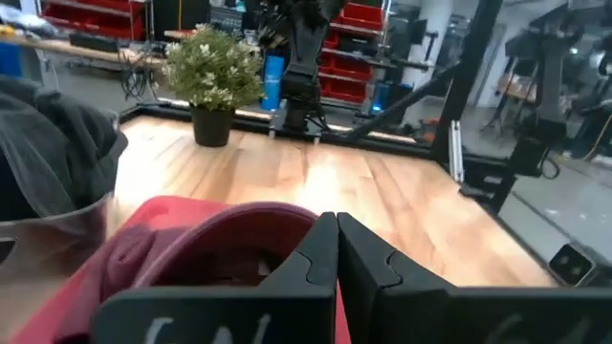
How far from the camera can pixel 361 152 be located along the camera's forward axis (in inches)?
27.50

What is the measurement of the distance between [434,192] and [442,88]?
1.032 feet

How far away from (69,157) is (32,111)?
0.046 metres

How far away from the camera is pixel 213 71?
52.4 centimetres

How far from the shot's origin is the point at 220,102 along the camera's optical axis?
0.543 meters

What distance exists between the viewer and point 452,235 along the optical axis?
0.436m

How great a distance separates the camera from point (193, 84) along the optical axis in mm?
530

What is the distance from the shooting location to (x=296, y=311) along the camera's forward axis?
34 millimetres

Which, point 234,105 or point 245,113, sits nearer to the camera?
point 234,105

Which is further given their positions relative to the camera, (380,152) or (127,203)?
(380,152)

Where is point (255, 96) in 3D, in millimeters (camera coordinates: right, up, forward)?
(-99, 147, 582)

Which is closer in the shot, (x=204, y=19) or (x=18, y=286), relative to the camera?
(x=18, y=286)

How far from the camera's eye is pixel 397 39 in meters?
4.156

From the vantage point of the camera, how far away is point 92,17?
13.604 ft

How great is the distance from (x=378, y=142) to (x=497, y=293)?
2.375 ft

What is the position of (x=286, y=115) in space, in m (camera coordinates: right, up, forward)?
(-0.053, 0.142, 0.737)

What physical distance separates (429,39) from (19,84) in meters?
4.582
